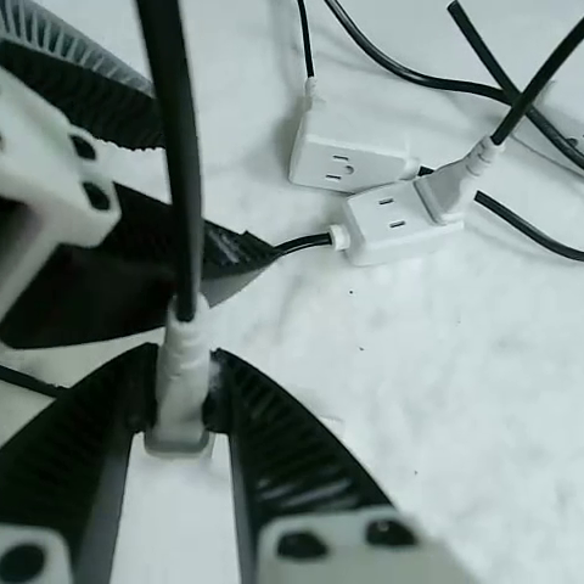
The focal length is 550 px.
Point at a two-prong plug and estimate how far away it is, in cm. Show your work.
Position in the image: (175, 420)
Edge pixels: (157, 371), (213, 378)
Size in pixels = sqrt((213 - 157)^2 + (378 - 371)^2) = 56 px
True size ≈ 1.3 cm
Distance = focal length * true size / size in pixels = 550 * 1.3 / 56 = 12.8 cm
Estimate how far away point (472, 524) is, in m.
0.207
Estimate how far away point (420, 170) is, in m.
0.269
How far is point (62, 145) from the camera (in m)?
0.093
